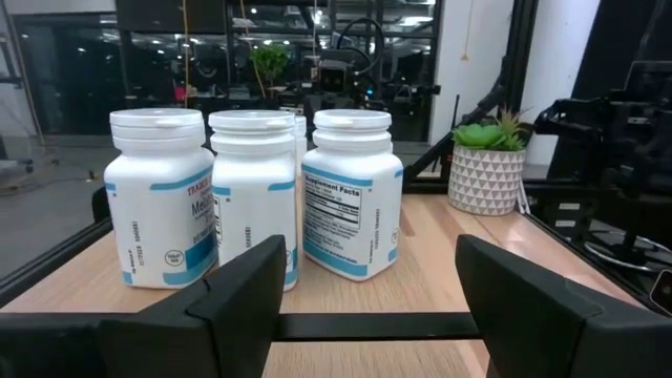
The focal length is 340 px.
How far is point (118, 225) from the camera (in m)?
0.153
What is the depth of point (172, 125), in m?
0.147
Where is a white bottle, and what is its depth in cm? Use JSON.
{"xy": [353, 171], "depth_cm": 15.9}
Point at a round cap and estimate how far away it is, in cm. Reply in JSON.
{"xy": [355, 120], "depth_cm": 15.8}
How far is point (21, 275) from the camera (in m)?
0.395
